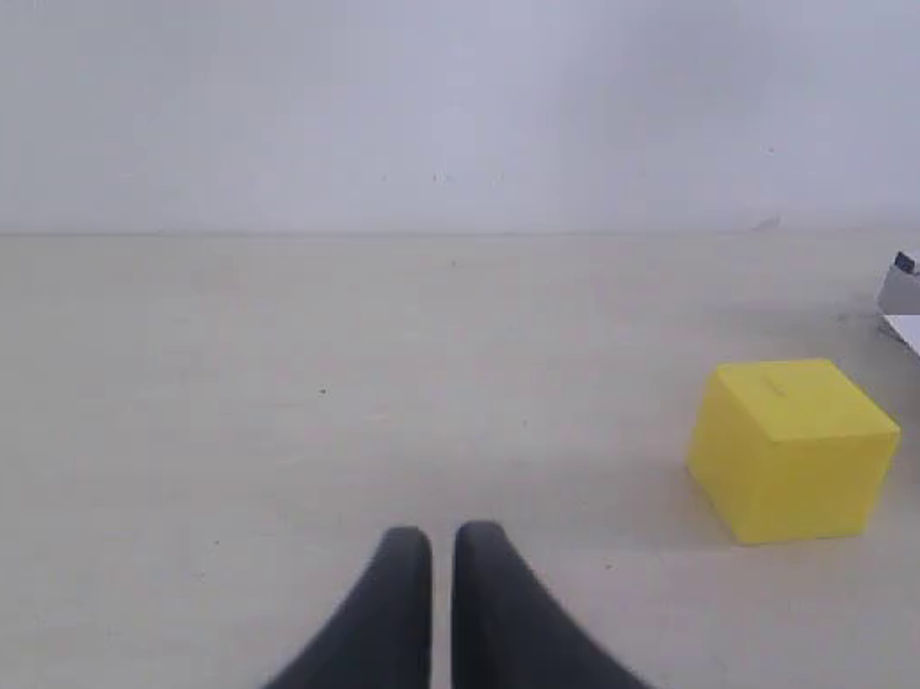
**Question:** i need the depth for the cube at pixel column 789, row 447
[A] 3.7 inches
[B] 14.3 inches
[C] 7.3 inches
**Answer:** [B]

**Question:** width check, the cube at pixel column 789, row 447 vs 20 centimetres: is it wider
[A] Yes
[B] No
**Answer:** [B]

